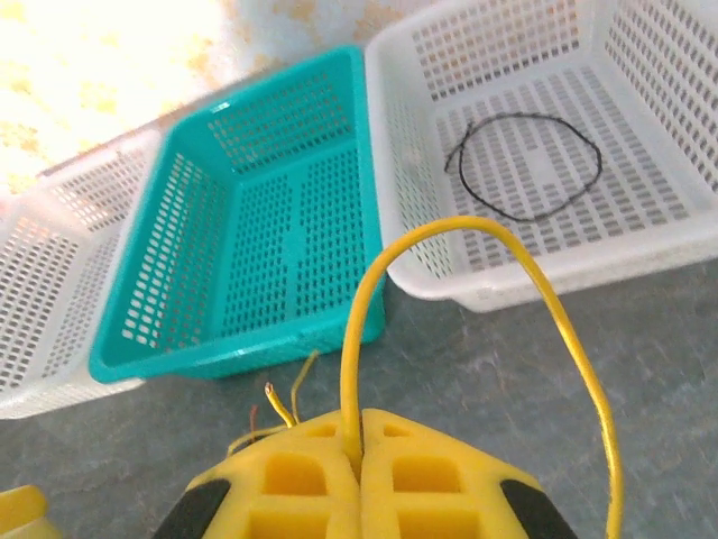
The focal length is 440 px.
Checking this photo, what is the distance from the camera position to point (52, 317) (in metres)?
0.58

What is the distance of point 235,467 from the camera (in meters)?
0.07

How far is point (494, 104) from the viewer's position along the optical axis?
485 millimetres

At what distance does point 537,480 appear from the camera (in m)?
0.28

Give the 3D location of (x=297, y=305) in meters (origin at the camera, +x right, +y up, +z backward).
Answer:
(-0.066, -0.040, -0.439)

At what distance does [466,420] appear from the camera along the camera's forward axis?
32.1cm

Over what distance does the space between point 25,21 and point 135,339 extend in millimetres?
384

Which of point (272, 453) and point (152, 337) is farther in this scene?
point (152, 337)

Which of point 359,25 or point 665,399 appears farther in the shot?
point 359,25

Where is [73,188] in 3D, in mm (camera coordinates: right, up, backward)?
(-412, 110, -618)

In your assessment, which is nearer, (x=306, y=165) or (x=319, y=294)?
(x=319, y=294)

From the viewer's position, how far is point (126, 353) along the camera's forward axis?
37.7cm

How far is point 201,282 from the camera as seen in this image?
0.48m

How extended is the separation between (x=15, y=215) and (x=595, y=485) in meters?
0.73

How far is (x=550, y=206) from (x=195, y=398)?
0.38 metres

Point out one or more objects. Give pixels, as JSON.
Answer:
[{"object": "yellow cable", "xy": [469, 224]}]

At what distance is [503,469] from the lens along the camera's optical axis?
0.217ft

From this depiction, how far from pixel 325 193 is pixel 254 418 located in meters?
0.26
